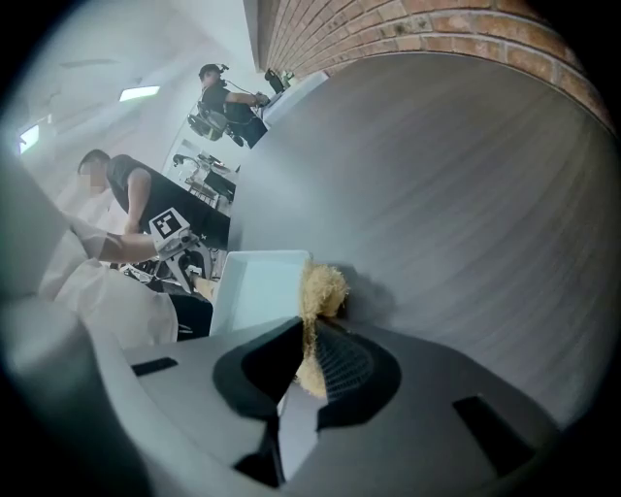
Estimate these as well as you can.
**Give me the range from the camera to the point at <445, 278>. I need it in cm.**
approximately 9.3 centimetres

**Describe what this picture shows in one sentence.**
A gripper holds a tan, fuzzy-looking object beside a pale, shallow tray on a grey surface, with people working in the background.

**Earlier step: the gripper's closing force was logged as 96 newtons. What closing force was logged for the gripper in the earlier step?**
The logged closing force was 96 newtons.

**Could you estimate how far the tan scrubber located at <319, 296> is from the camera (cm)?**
approximately 10.1 centimetres

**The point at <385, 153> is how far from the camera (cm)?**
approximately 16.3 centimetres

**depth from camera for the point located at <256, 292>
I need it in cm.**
approximately 22.1 centimetres

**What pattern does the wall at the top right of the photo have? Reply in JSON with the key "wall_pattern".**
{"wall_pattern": "brick"}

